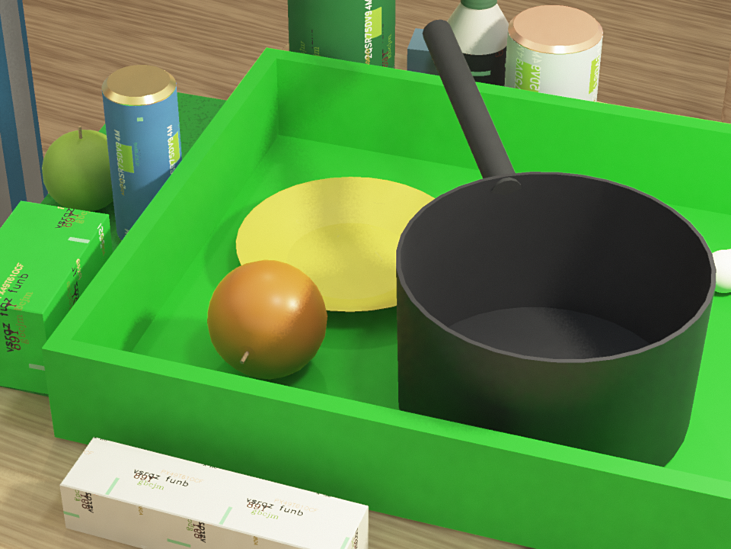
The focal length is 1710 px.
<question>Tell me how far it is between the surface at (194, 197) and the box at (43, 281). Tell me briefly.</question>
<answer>Estimated: 0.5 ft.</answer>
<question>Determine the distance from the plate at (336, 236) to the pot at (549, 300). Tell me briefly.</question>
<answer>0.6 ft</answer>
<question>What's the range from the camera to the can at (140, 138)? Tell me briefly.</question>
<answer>Estimated at 4.0 ft.</answer>
